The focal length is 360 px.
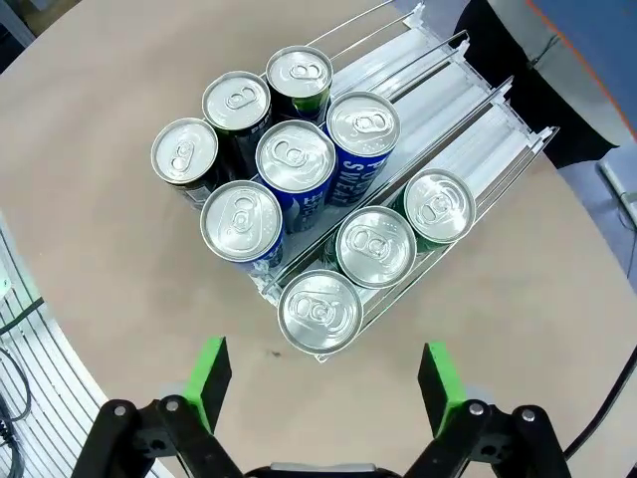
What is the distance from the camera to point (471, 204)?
229 millimetres

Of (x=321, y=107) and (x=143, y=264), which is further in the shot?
(x=143, y=264)

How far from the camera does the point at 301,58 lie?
257mm

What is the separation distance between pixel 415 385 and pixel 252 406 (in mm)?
170

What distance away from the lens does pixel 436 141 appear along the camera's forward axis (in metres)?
0.379

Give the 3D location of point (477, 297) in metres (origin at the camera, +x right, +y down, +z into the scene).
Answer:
(0.173, 0.054, 0.361)

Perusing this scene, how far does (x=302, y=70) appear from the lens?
0.256 meters

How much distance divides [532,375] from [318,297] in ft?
1.025

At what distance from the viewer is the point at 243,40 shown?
15.56 inches

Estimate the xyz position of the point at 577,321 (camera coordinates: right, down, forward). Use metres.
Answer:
(0.329, 0.093, 0.362)

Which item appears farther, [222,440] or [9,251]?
[9,251]

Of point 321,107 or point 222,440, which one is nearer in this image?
point 321,107

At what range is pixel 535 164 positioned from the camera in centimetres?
38.8

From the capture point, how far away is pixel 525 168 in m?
0.385

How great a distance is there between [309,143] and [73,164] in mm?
329

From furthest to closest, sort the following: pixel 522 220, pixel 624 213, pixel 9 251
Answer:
pixel 624 213 > pixel 9 251 > pixel 522 220

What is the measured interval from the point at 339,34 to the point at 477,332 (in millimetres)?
394

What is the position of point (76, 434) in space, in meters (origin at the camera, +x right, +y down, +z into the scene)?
(-0.398, 0.309, 0.436)

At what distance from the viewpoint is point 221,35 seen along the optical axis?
1.297 feet

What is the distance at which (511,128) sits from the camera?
0.388 metres

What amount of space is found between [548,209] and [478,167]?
113 millimetres

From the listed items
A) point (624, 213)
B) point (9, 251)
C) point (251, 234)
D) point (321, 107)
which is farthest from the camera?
point (624, 213)

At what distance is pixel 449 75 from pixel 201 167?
333 mm
